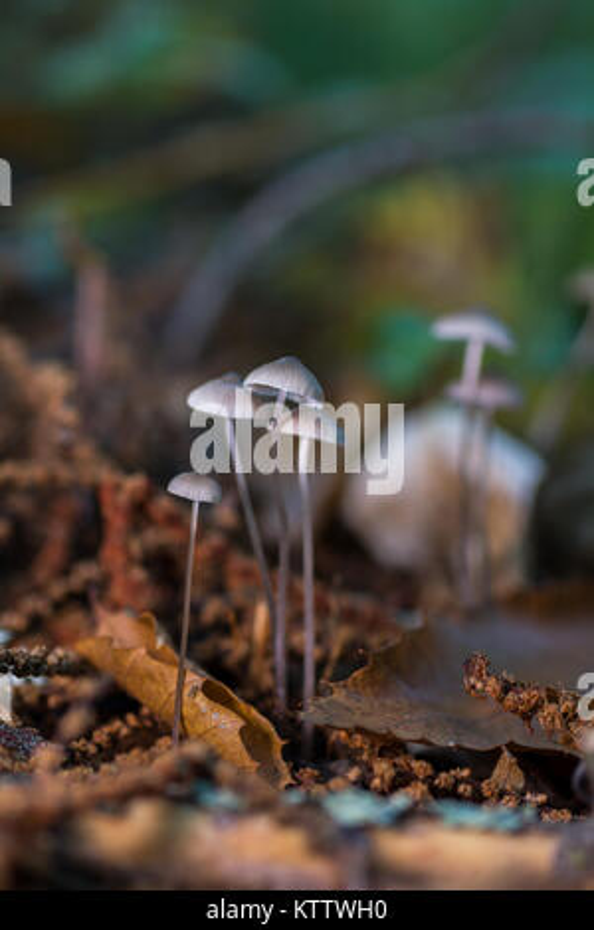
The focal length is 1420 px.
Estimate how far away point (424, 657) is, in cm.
22.0
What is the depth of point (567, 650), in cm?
24.7
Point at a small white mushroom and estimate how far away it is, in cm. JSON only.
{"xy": [292, 392], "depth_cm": 21.7}
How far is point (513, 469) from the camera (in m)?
0.318
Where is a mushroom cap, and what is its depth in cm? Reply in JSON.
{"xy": [474, 329], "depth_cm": 27.4}
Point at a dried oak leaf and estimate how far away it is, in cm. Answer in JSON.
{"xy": [200, 693], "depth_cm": 20.2}
